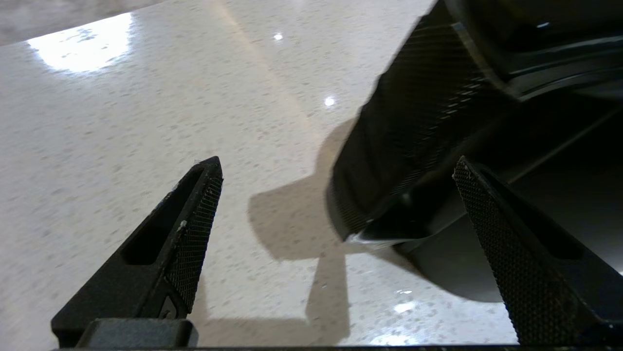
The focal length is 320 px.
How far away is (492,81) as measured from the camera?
0.267ft

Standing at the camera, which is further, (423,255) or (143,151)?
(143,151)

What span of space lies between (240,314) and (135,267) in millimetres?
136

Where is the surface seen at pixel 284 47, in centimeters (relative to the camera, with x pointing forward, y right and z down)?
(30.2, -2.7, -12.8)

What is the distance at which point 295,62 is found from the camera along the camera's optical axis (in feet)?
0.967

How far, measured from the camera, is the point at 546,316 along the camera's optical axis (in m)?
0.072

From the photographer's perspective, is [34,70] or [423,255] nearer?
[423,255]

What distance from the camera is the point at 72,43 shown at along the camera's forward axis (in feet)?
0.917

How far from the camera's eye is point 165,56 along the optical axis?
0.928ft

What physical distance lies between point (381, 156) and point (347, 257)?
11.6 centimetres

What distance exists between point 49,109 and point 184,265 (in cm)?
25.2

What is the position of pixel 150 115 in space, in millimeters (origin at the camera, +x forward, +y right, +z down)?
(256, -133, -53)

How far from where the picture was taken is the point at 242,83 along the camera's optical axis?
0.279 metres

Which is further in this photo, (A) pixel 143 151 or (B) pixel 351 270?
(A) pixel 143 151

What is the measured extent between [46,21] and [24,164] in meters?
1.517

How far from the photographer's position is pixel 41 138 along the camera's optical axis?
0.236 m

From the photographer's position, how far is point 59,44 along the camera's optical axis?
27.8cm

